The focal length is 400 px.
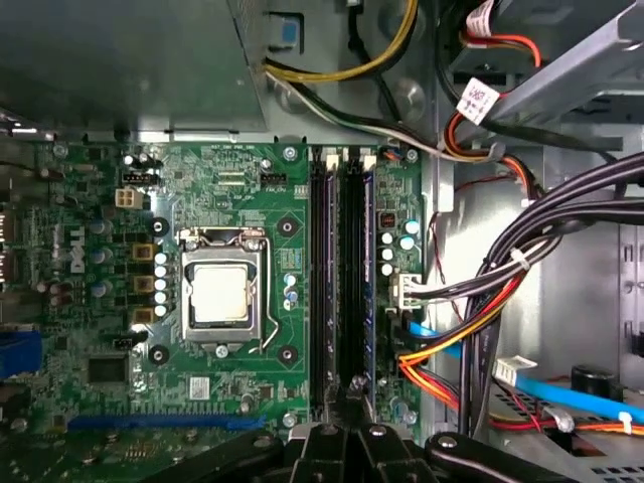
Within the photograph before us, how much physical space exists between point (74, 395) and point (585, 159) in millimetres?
306

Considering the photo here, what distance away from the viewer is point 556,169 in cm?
19.8

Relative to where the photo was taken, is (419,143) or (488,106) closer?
(488,106)

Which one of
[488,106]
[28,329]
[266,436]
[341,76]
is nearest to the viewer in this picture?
[266,436]

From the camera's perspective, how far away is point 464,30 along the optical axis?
0.641 ft

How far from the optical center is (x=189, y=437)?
211 mm

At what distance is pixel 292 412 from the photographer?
0.773 feet

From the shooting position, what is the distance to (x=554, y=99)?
148 mm

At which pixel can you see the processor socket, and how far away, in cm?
(221, 294), 22.8 cm

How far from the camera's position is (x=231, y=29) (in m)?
0.127

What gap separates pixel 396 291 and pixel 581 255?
14.2 centimetres

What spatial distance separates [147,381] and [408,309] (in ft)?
0.516

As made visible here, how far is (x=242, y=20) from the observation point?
13.6cm

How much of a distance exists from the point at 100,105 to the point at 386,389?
0.220 metres

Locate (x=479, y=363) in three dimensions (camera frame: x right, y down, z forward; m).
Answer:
(0.075, 0.055, 0.187)

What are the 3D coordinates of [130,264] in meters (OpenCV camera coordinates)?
(-0.111, 0.010, 0.231)

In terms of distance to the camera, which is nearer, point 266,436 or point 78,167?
point 266,436

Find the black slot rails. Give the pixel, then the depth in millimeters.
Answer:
[319,283], 235 millimeters

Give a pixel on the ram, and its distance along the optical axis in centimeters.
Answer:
(368, 284), 21.5 centimeters

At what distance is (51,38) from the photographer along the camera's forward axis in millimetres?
132
